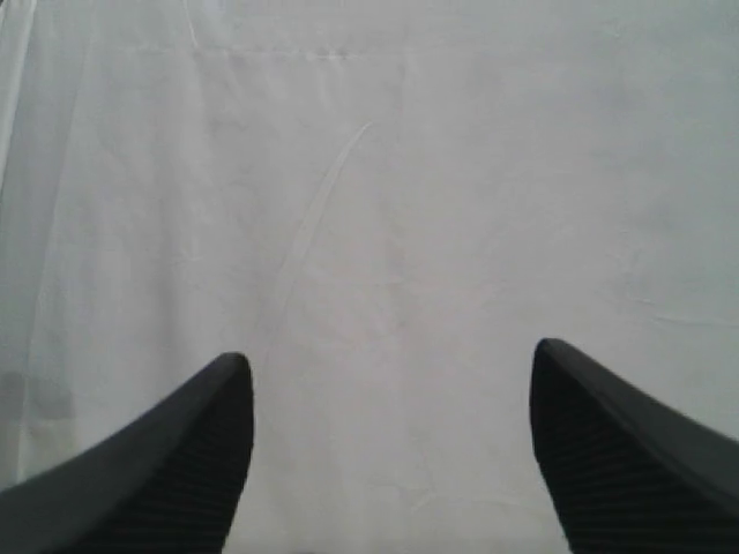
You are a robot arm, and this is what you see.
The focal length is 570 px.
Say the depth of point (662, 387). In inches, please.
It's about 26.2 inches away.
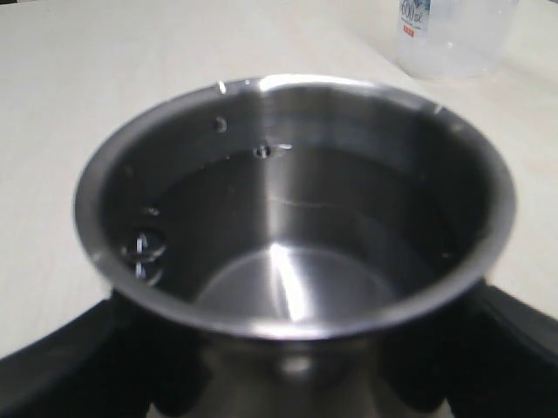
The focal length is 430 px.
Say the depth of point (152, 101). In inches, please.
It's about 11.4 inches away.
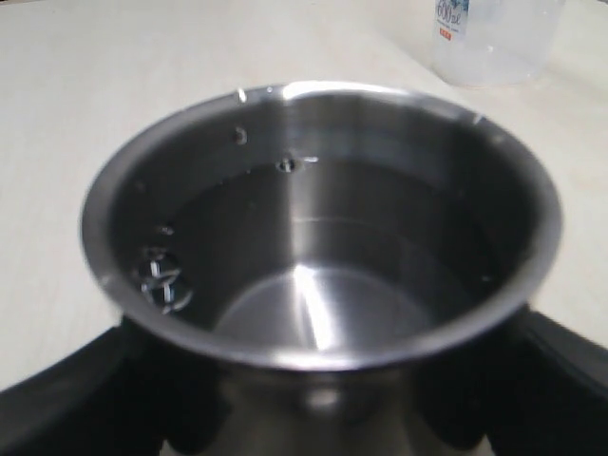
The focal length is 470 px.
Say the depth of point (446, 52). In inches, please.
It's about 12.0 inches away.
